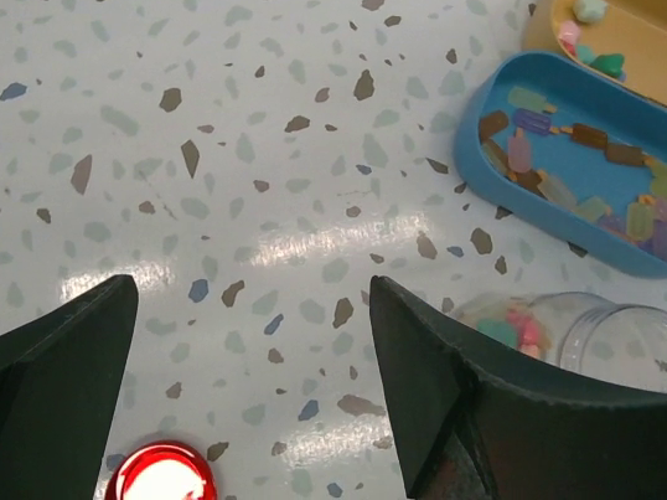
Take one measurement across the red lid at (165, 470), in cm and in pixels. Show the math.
Real size ≈ 5.5 cm
Endpoints: (117, 470), (211, 470)
Apparent size = 211 - 117 = 94 px
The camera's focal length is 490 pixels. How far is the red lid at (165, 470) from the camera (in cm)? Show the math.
Distance from the camera = focal length × real size / apparent size = 490 × 5.5 / 94 = 28.7 cm
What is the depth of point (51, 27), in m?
0.348
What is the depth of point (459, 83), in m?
0.361
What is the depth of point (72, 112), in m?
0.336
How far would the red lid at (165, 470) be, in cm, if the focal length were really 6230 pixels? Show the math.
Distance from the camera = focal length × real size / apparent size = 6230 × 5.5 / 94 = 364.5 cm
